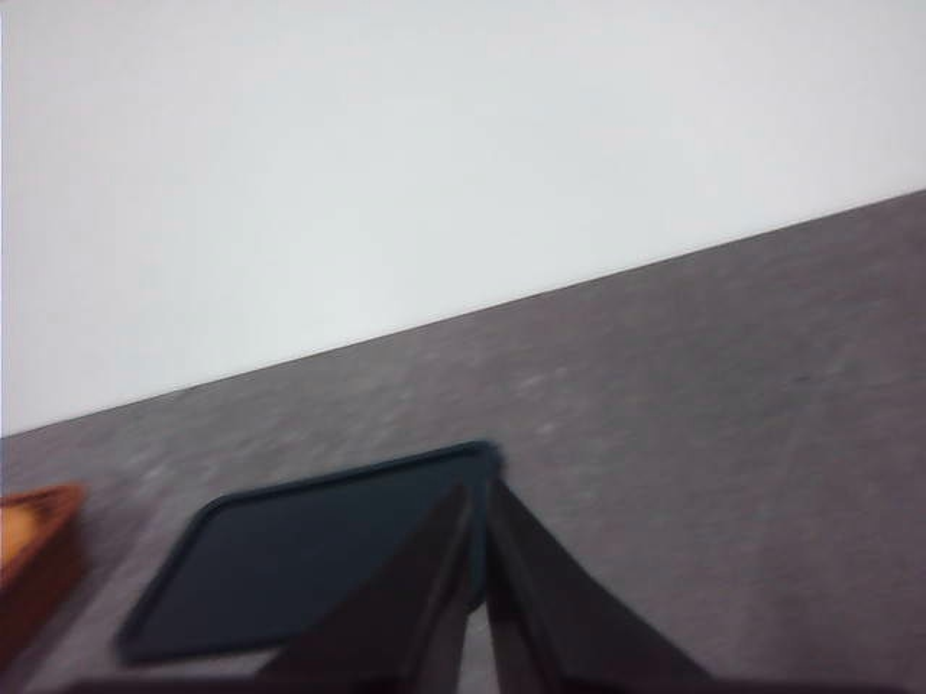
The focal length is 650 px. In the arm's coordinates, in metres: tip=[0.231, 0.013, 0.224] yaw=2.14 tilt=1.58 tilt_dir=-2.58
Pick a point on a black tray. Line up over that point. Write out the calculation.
Black tray: pixel (288, 557)
Where the gripper would land: below the picture
Gap right in the picture ≈ -0.205 m
Gap up in the picture ≈ 0.276 m
Picture right, in the arm's axes = (cos(yaw), sin(yaw)) = (cos(2.14), sin(2.14)) = (-0.539, 0.842)
Picture up, in the arm's axes = (-sin(yaw), cos(yaw)) = (-0.842, -0.539)
Move = gap right × picture right + gap up × picture up = -0.205 × (-0.539, 0.842) + 0.276 × (-0.842, -0.539) = (-0.122, -0.321) m
New position = tip + move = (0.231, 0.013) + (-0.122, -0.321) = (0.109, -0.308) m
Distance to move = √((-0.122)² + (-0.321)²) = 0.343 m
Already lined up (within 0.02 m)? 0.343 ≥ 0.02, so no
